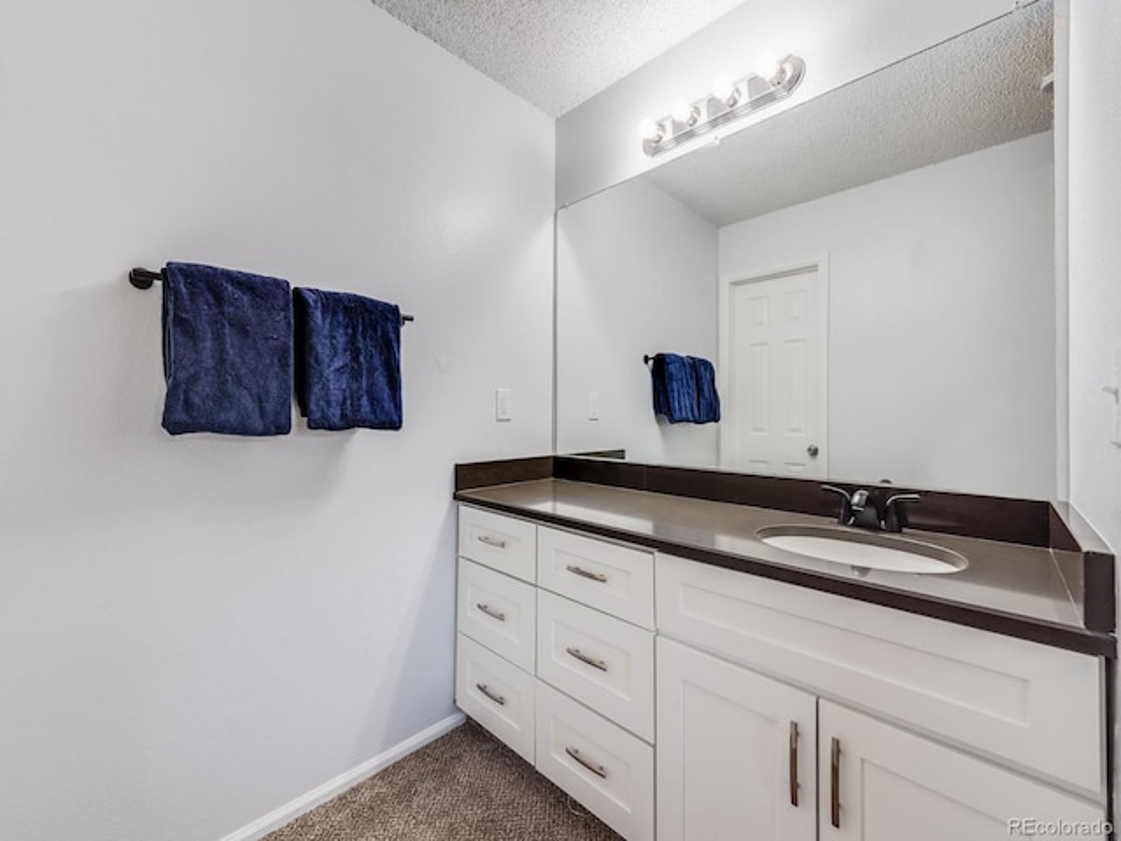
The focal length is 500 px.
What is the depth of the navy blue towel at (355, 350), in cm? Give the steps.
Endpoints: (343, 292), (343, 430)
True span ≈ 38.6 cm
Span in pixels = 430 − 292 = 138 px
Distance from the camera = focal length × true span ÷ span in pixels = 500 × 38.6 ÷ 138 = 139.9 cm
